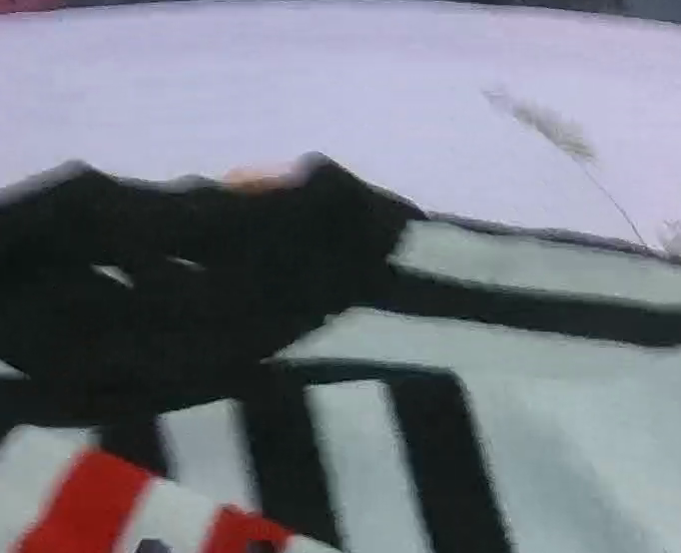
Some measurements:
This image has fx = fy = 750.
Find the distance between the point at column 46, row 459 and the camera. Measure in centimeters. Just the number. 17.9
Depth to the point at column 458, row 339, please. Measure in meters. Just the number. 0.220
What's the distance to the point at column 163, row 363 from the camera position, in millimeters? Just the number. 212
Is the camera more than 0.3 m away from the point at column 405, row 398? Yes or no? no
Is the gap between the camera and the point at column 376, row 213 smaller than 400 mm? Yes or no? yes
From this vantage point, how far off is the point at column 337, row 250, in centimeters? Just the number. 25.0
